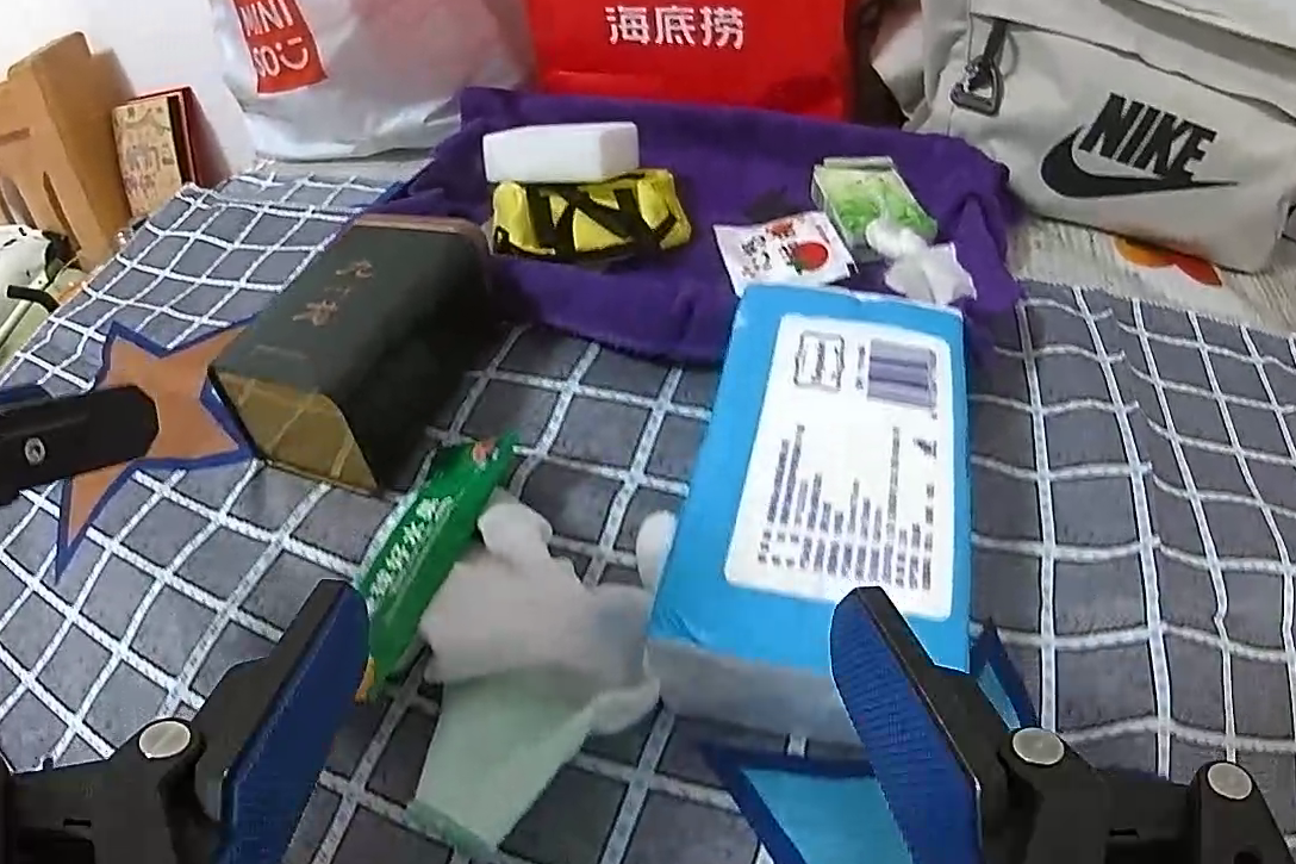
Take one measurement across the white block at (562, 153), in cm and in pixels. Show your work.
Physical span ≈ 9.0 cm
Opposite edges: (484, 157), (638, 150)
Apparent span = sqrt((638 - 484)^2 + (157 - 150)^2) = 154 px
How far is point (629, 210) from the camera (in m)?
0.40
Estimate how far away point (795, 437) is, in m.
0.22
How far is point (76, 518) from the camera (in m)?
0.30
